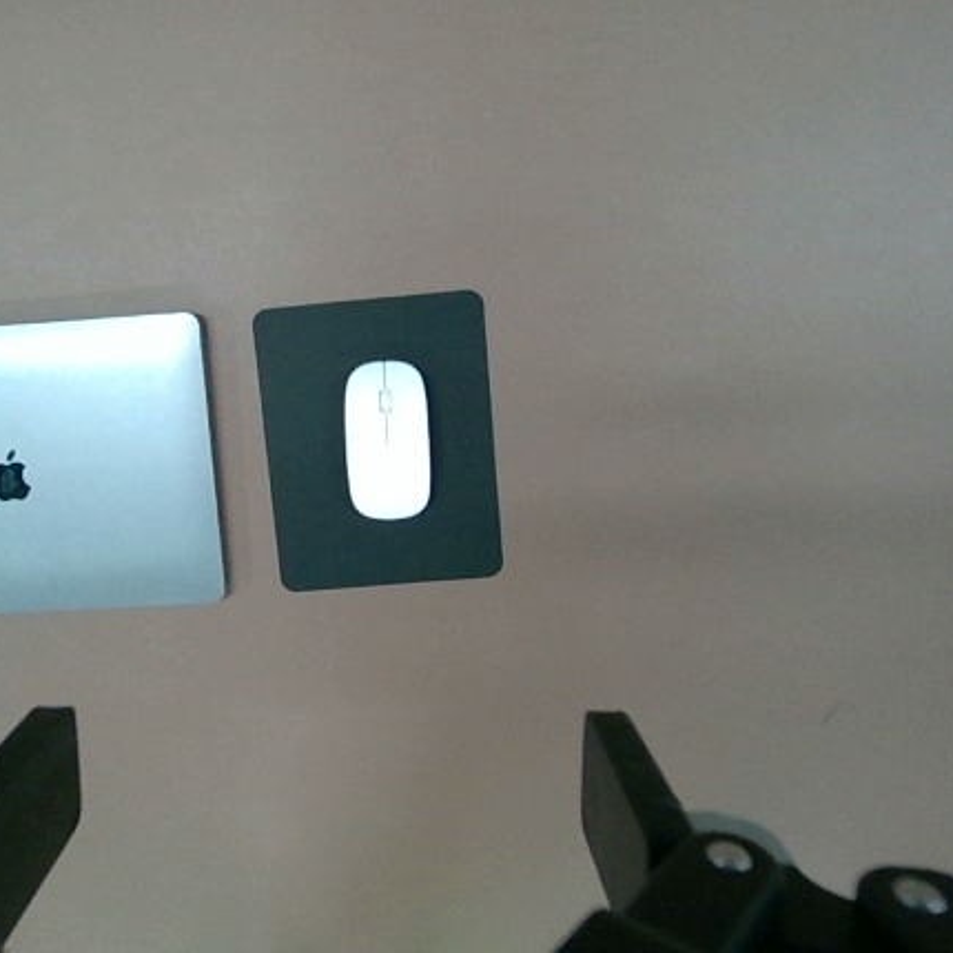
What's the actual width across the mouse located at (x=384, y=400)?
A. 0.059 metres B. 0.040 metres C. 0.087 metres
A
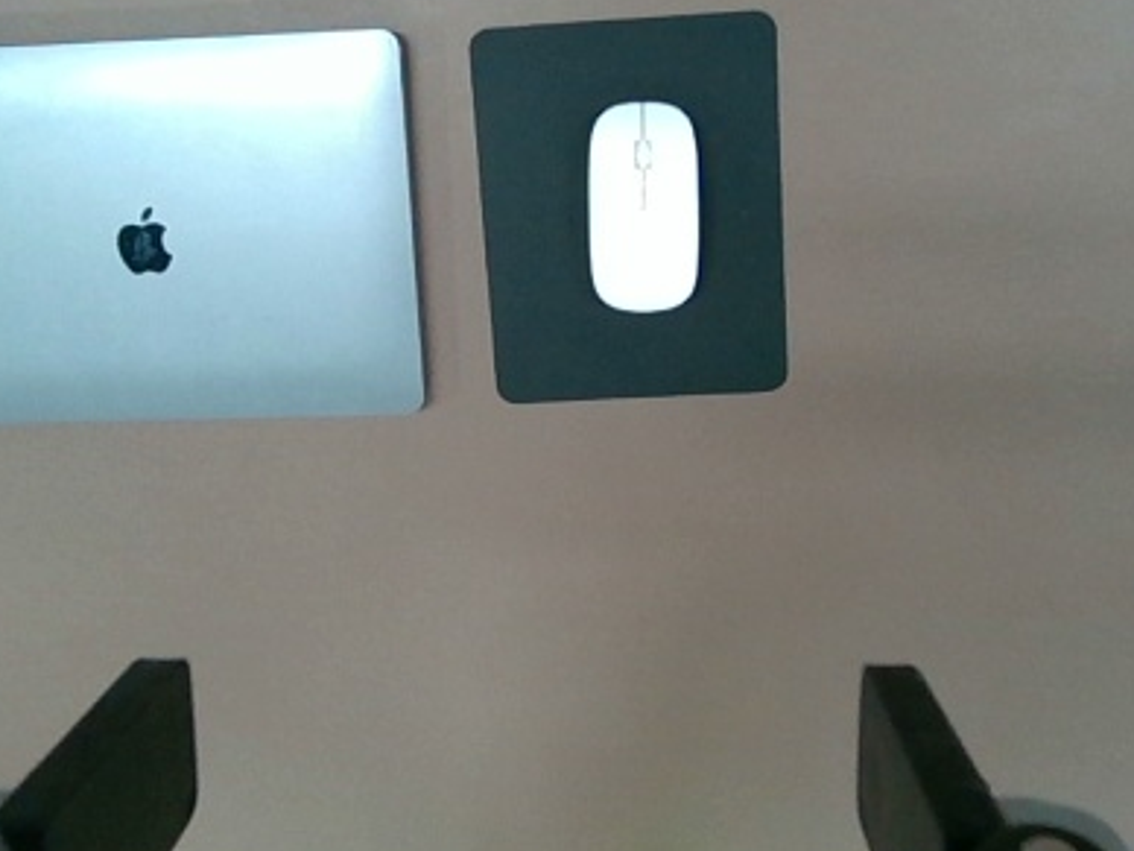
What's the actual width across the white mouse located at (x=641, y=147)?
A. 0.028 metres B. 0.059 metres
B
